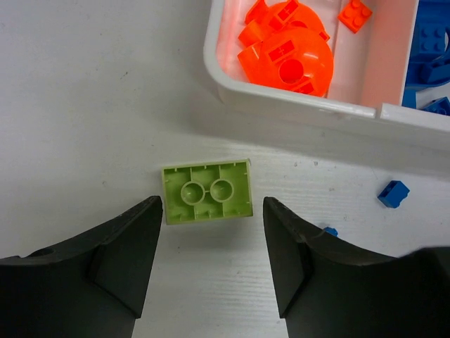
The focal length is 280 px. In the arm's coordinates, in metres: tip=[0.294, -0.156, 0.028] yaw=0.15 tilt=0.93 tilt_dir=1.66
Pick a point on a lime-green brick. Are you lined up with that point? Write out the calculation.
Lime-green brick: pixel (207, 192)
Where the gripper would land if lowered straight down: (215, 202)
Gap right in the image ≈ -0.004 m
Gap up in the image ≈ 0.006 m
Image right, in the arm's axes = (cos(yaw), sin(yaw)) = (cos(0.15), sin(0.15)) = (0.989, 0.149)
Image up, in the arm's axes = (-sin(yaw), cos(yaw)) = (-0.149, 0.989)
Move = gap right × image right + gap up × image up = -0.004 × (0.989, 0.149) + 0.006 × (-0.149, 0.989) = (-0.005, 0.005) m
Goal = tip + move = (0.294, -0.156) + (-0.005, 0.005) = (0.289, -0.151) m
Length of the move = √((-0.005)² + 0.005²) = 0.007 m
Lined up (within 0.02 m)? 0.007 < 0.02, so yes
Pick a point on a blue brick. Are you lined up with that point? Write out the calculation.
Blue brick: pixel (393, 193)
Where the gripper would land if lowered straight down: (215, 202)
Gap right in the image ≈ 0.115 m
Gap up in the image ≈ 0.003 m
Image right, in the arm's axes = (cos(yaw), sin(yaw)) = (cos(0.15), sin(0.15)) = (0.989, 0.149)
Image up, in the arm's axes = (-sin(yaw), cos(yaw)) = (-0.149, 0.989)
Move = gap right × image right + gap up × image up = 0.115 × (0.989, 0.149) + 0.003 × (-0.149, 0.989) = (0.113, 0.020) m
Goal = tip + move = (0.294, -0.156) + (0.113, 0.020) = (0.407, -0.136) m
Length of the move = √(0.113² + 0.020²) = 0.115 m
Lined up (within 0.02 m)? 0.115 ≥ 0.02, so no
